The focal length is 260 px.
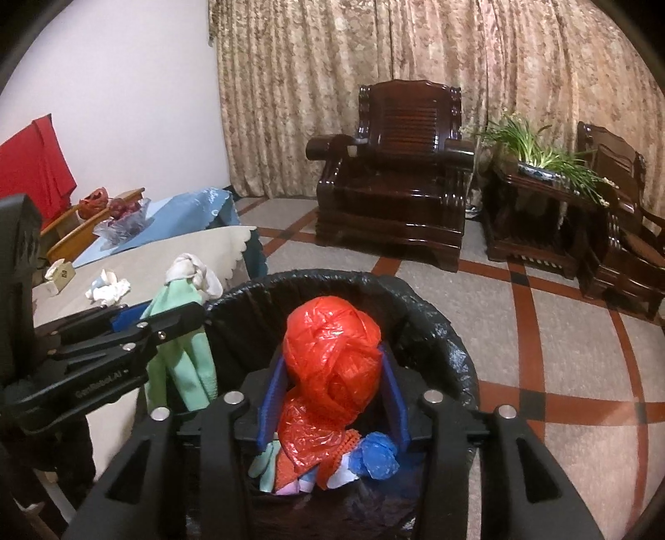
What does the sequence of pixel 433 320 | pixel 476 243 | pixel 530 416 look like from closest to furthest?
pixel 433 320, pixel 530 416, pixel 476 243

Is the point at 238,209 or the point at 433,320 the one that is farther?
the point at 238,209

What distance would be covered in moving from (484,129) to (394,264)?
1172 millimetres

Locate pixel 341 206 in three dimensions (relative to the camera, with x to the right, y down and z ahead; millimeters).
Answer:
(47, -402, 1294)

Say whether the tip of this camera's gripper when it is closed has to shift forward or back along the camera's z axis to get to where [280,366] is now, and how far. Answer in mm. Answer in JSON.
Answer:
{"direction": "back", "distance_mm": 30}

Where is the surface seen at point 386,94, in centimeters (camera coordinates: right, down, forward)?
(36.5, -129.5, 137.0)

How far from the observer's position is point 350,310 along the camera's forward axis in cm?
10.9

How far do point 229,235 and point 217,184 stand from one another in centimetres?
222.7

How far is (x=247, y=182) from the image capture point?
2.444 metres

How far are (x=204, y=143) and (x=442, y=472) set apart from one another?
9.130 feet

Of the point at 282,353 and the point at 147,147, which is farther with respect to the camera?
the point at 147,147

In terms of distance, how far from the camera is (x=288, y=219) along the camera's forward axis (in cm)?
189.4

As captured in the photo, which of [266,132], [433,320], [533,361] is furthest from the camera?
[266,132]

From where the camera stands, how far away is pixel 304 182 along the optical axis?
2.246 metres

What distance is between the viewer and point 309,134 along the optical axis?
1.951 meters

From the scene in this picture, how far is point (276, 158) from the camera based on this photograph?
7.161 ft

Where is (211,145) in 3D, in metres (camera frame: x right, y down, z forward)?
(-1.241, -1.416, 2.119)

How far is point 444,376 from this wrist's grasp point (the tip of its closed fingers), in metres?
0.144

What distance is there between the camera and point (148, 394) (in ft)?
0.430

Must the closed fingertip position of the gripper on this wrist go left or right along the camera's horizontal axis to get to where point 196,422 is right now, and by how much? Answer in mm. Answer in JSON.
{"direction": "left", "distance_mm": 45}

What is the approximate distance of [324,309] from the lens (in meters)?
0.110

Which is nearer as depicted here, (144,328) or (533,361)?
(144,328)

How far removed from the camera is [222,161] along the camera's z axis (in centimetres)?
232.2

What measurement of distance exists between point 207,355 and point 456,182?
119.5cm

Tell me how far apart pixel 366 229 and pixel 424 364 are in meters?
1.108

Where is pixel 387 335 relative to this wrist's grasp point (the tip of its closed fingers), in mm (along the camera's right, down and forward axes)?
(61, 23, 157)

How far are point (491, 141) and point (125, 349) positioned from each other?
1.824 m
